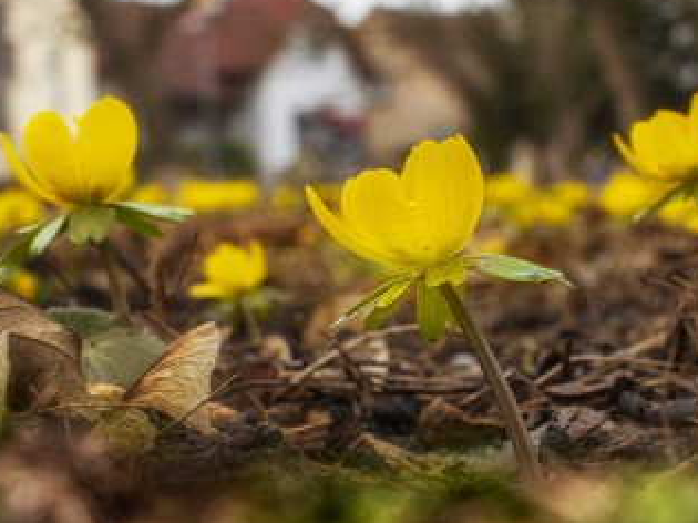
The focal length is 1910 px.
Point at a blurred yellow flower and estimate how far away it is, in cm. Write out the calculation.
Pixel: (78, 156)
Opposite edges: (14, 171), (136, 140)
Size in the image = sqrt((136 - 14)^2 + (171 - 140)^2) = 126 px
Actual size ≈ 2.5 cm
Depth = focal length * actual size / size in the image = 1910 * 2.5 / 126 = 37.9 cm
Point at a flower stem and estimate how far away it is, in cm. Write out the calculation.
Pixel: (497, 388)
Opposite edges: (450, 284), (539, 486)
Size in the image = sqrt((539 - 450)^2 + (486 - 284)^2) = 221 px
Actual size ≈ 4.2 cm
Depth = focal length * actual size / size in the image = 1910 * 4.2 / 221 = 36.3 cm
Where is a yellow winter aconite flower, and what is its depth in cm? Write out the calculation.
Pixel: (419, 231)
Opposite edges: (349, 180), (559, 280)
Size in the image = sqrt((559 - 349)^2 + (280 - 180)^2) = 233 px
Actual size ≈ 4.5 cm
Depth = focal length * actual size / size in the image = 1910 * 4.5 / 233 = 36.9 cm
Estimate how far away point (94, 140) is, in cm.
37.5
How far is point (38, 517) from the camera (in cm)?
35.4
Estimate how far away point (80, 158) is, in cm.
37.5
